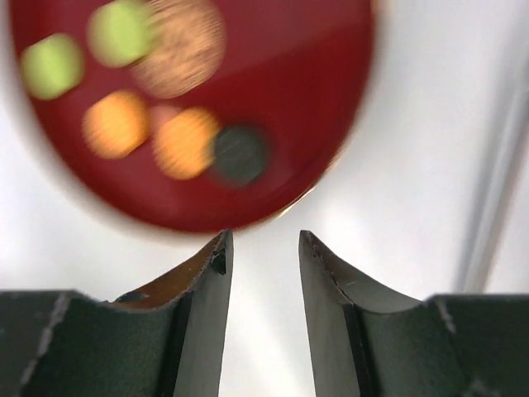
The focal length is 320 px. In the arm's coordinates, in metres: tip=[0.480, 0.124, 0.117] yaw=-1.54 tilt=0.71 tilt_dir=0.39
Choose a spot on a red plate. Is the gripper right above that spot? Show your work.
Red plate: at (291, 76)
Going straight down, the gripper lands at: (300, 199)
Error right in the picture ≈ -0.011 m
Error up in the picture ≈ 0.083 m
Picture right, in the arm's axes = (cos(yaw), sin(yaw)) = (cos(-1.54), sin(-1.54)) = (0.031, -1.000)
Picture up, in the arm's axes = (-sin(yaw), cos(yaw)) = (1.000, 0.031)
Move = error right × picture right + error up × picture up = -0.011 × (0.031, -1.000) + 0.083 × (1.000, 0.031) = (0.083, 0.014) m
Target = tip + move = (0.480, 0.124) + (0.083, 0.014) = (0.563, 0.138) m
Distance to move = √(0.083² + 0.014²) = 0.084 m
Lined up (within 0.02 m)? 0.084 ≥ 0.02, so no
